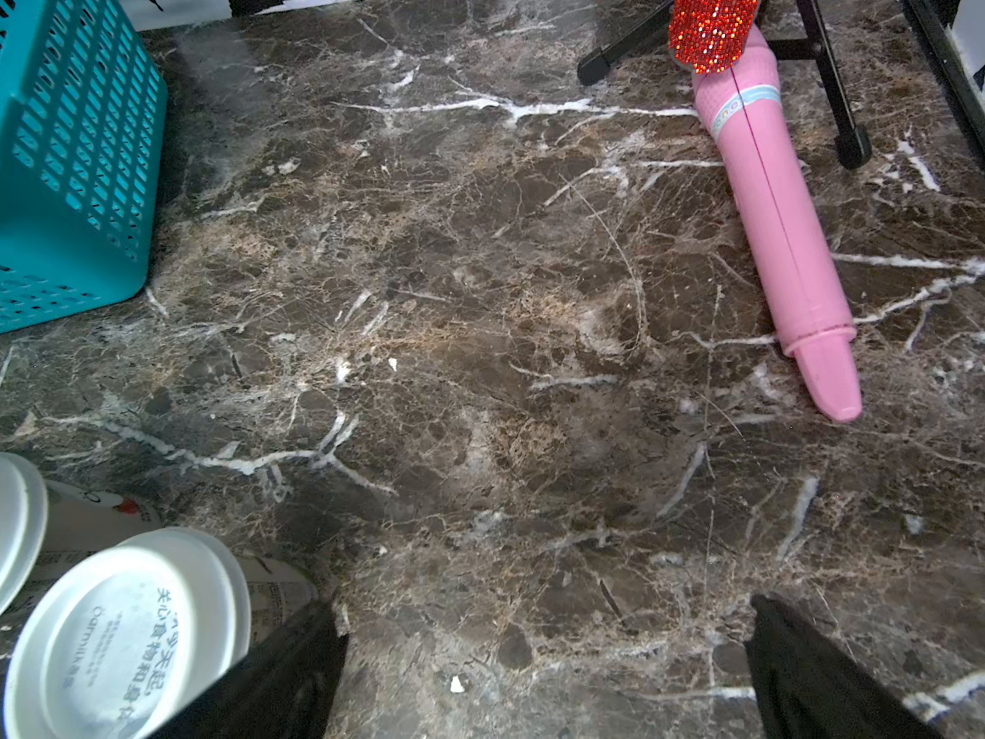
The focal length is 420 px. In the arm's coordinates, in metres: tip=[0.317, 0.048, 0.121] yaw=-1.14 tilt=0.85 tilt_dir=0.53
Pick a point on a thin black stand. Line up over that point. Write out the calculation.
Thin black stand: pixel (813, 47)
Spot straight below the gripper: (567, 585)
Offset right in the picture ~ 0.150 m
Offset up in the picture ~ 0.268 m
Picture right, in the arm's axes = (cos(yaw), sin(yaw)) = (cos(-1.14), sin(-1.14)) = (0.418, -0.909)
Picture up, in the arm's axes = (-sin(yaw), cos(yaw)) = (0.909, 0.418)
Move = offset right * picture right + offset up * picture up = 0.150 * (0.418, -0.909) + 0.268 * (0.909, 0.418) = (0.306, -0.024) m
Goal = tip + move = (0.317, 0.048) + (0.306, -0.024) = (0.623, 0.024) m
Distance to move = sqrt(0.306**2 + (-0.024)**2) = 0.307 m
Lined up before the move (within 0.02 m)? 0.307 >= 0.02, so no
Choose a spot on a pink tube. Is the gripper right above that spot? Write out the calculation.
Pink tube: pixel (739, 109)
Spot straight below the gripper: (567, 585)
Offset right in the picture ~ 0.104 m
Offset up in the picture ~ 0.234 m
Picture right, in the arm's axes = (cos(yaw), sin(yaw)) = (cos(-1.14), sin(-1.14)) = (0.418, -0.909)
Picture up, in the arm's axes = (-sin(yaw), cos(yaw)) = (0.909, 0.418)
Move = offset right * picture right + offset up * picture up = 0.104 * (0.418, -0.909) + 0.234 * (0.909, 0.418) = (0.256, 0.003) m
Goal = tip + move = (0.317, 0.048) + (0.256, 0.003) = (0.573, 0.051) m
Distance to move = sqrt(0.256**2 + 0.003**2) = 0.256 m
Lined up (within 0.02 m)? 0.256 >= 0.02, so no
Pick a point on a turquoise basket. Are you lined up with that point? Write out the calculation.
Turquoise basket: pixel (58, 83)
Spot straight below the gripper: (567, 585)
Offset right in the picture ~ -0.274 m
Offset up in the picture ~ 0.237 m
Picture right, in the arm's axes = (cos(yaw), sin(yaw)) = (cos(-1.14), sin(-1.14)) = (0.418, -0.909)
Picture up, in the arm's axes = (-sin(yaw), cos(yaw)) = (0.909, 0.418)
Move = offset right * picture right + offset up * picture up = -0.274 * (0.418, -0.909) + 0.237 * (0.909, 0.418) = (0.101, 0.348) m
Goal = tip + move = (0.317, 0.048) + (0.101, 0.348) = (0.418, 0.396) m
Distance to move = sqrt(0.101**2 + 0.348**2) = 0.362 m
Lined up (within 0.02 m)? 0.362 >= 0.02, so no
